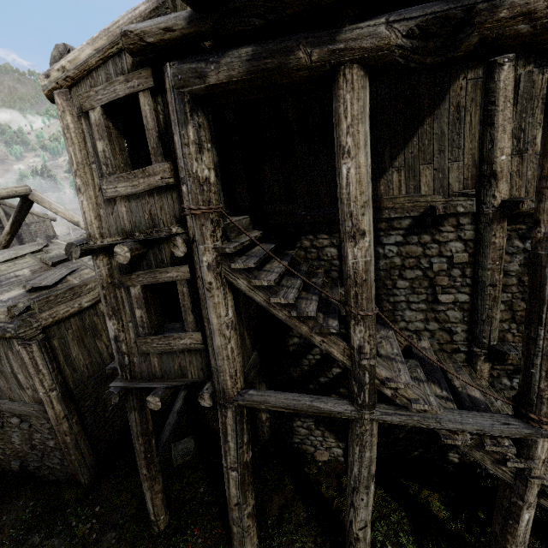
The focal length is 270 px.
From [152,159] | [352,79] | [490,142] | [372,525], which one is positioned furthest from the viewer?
[372,525]

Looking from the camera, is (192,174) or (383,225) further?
(383,225)

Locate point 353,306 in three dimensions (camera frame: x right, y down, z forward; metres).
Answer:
(1.13, 0.47, 3.89)

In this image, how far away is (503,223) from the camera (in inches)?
198

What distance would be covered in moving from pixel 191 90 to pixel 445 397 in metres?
6.13

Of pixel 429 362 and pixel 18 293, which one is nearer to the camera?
pixel 429 362

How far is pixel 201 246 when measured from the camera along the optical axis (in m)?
4.18

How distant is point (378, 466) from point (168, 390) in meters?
5.90

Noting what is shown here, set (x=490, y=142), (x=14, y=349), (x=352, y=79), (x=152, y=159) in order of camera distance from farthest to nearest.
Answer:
(x=14, y=349) > (x=490, y=142) > (x=152, y=159) > (x=352, y=79)

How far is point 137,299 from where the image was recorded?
4.95 m

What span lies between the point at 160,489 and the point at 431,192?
8.82 m

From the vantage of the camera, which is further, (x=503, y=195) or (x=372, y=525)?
(x=372, y=525)

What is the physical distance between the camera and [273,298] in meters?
4.11

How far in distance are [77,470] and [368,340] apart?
927 centimetres

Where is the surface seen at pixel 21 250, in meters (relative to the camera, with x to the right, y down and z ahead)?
(-7.98, -0.75, 8.67)

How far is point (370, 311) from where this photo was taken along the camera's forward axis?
12.7ft

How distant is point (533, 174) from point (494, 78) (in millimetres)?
1759

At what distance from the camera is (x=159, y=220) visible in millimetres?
4547

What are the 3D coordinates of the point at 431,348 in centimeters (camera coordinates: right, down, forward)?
(350, 166, 606)

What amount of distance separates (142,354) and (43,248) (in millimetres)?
6865

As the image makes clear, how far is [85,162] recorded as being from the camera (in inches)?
178

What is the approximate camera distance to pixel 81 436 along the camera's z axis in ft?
26.0

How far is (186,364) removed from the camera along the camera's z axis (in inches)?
204
